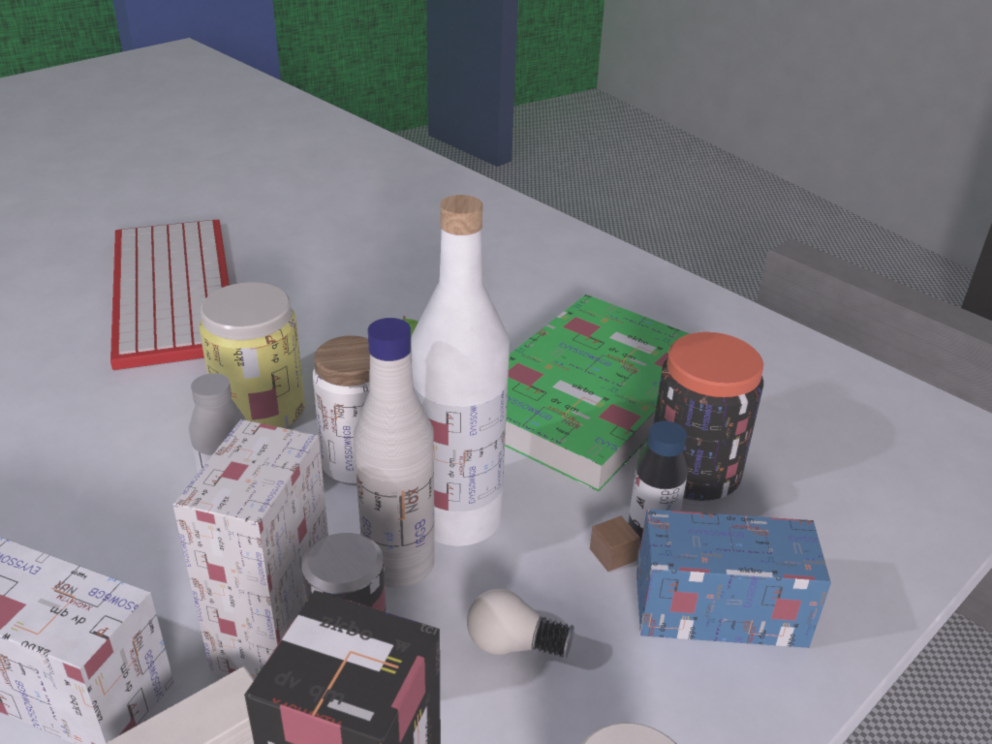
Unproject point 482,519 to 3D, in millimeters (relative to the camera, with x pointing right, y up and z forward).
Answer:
(-11, -125, 824)

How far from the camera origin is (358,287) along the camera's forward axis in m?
1.173

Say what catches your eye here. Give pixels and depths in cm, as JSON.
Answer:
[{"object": "box", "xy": [251, 540], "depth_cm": 61.9}, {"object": "jar", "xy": [712, 408], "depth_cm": 81.8}]

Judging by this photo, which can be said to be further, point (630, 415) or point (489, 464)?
point (630, 415)

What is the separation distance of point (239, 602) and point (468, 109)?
10.654 ft

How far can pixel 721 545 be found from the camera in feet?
2.420

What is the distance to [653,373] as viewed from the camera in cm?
99.1

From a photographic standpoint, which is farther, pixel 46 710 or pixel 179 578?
pixel 179 578

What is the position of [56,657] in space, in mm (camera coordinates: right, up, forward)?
(-274, -178, 610)

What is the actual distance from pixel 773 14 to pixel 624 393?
298.2 centimetres

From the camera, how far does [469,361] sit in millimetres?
724

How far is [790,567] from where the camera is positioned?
722mm

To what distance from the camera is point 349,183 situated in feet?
4.615

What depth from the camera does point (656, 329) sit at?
1057mm

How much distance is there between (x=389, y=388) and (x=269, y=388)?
25.5 centimetres

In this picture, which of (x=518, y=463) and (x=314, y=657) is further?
(x=518, y=463)

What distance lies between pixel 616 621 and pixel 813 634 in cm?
14.9

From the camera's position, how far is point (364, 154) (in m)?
1.491
